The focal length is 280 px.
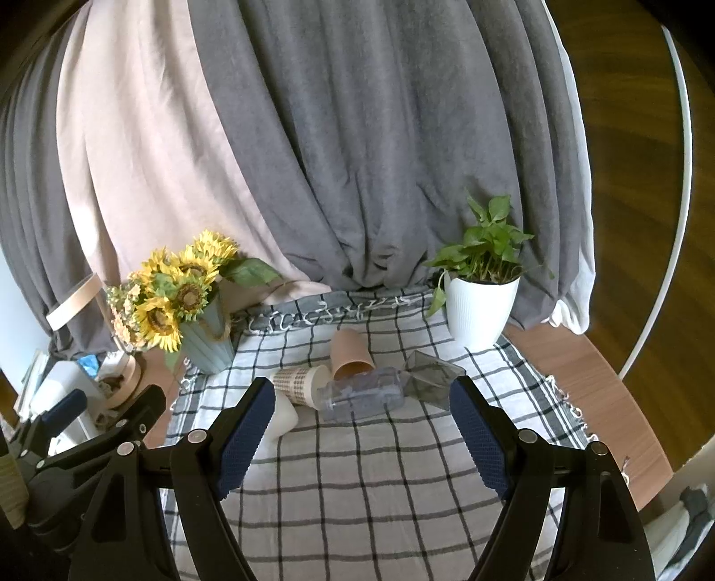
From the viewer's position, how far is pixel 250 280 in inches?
19.52

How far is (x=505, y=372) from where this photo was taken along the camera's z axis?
1.408 feet

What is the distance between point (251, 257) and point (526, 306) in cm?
58.9

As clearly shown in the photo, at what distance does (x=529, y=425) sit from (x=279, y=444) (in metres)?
0.387

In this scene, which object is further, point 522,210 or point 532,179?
point 522,210

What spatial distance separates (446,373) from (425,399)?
2.26 inches

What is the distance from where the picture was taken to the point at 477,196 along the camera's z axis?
0.449m

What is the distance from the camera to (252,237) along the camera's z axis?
21.17 inches

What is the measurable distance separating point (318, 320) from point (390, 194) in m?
0.316

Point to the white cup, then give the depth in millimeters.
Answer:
(283, 416), 372 millimeters

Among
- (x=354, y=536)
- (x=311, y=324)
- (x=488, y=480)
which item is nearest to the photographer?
(x=488, y=480)

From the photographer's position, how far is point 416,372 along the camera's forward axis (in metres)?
0.409

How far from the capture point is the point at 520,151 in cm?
36.3

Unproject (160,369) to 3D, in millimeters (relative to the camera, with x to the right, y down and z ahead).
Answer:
(-504, 159, 546)

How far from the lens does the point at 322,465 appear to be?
0.344 meters

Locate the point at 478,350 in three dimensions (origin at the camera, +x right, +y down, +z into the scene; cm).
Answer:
(22.6, 8.5, 48.6)

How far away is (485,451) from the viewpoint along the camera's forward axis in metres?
0.074

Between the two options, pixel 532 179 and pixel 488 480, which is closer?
pixel 488 480
